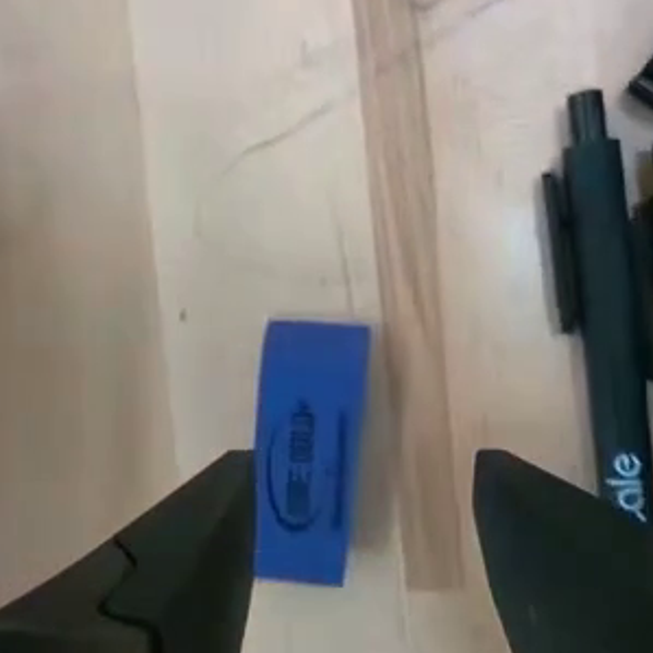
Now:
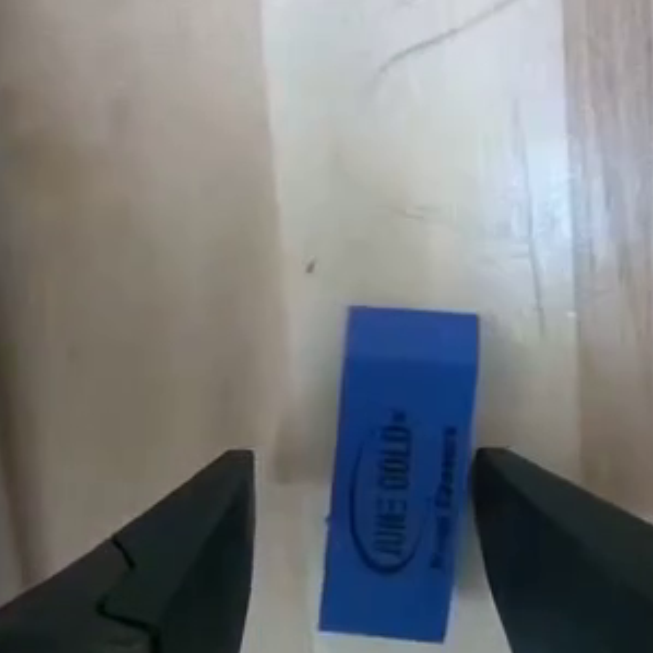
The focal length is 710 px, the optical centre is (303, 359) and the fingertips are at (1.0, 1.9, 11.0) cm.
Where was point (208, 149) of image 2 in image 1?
[104, 225]
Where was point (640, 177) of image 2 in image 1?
[427, 241]
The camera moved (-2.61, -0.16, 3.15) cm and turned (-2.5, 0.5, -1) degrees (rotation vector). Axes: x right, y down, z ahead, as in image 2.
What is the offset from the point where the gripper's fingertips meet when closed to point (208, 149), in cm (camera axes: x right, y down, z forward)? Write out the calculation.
Same point in image 1: (104, 225)
Lens distortion: small
Corrected for the turn = (104, 225) rotated by (2.5, -0.5, 1) degrees = (98, 189)
Disparity in x = 98 - 208 = -110 px
Pixels from centre = 98 - 303 = -205 px
Depth = (focal length * move right - pixels from centre * move ahead) / disparity = (710 * (-2.61) - (-205) * 3.15) / (-110) = (-1853.1 - (-645.75)) / (-110) = -1207.35 / (-110) = 11.0 cm
Right of the camera = (x - centre x) * depth / focal length = (208 - 303) * 11.0 / 710 = -1.5 cm
Down from the camera = (y - centre y) * depth / focal length = (149 - 359) * 11.0 / 710 = -3.3 cm
From the fingertips = (right, down, depth) - fingertips = (-1.5, -3.3, 11.0) - (1.0, 1.9, 11.0) = (-2.5, -5.2, 0.0) cm
Between the fingers? no
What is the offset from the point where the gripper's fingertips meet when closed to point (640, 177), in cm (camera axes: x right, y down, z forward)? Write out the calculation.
Same point in image 1: (427, 241)
Lens distortion: small
Corrected for the turn = (427, 241) rotated by (2.5, -0.5, 1) degrees = (424, 211)
Disparity in x = 424 - 640 = -216 px
Pixels from centre = 424 - 303 = 121 px
Depth = (focal length * move right - pixels from centre * move ahead) / disparity = (710 * (-2.61) - 121 * 3.15) / (-216) = (-1853.1 - 381.15) / (-216) = -2234.25 / (-216) = 10.3 cm
Right of the camera = (x - centre x) * depth / focal length = (640 - 303) * 10.3 / 710 = 4.9 cm
Down from the camera = (y - centre y) * depth / focal length = (177 - 359) * 10.3 / 710 = -2.6 cm
From the fingertips = (right, down, depth) - fingertips = (4.9, -2.6, 10.3) - (1.0, 1.9, 11.0) = (3.9, -4.5, -0.7) cm
Between the fingers? no
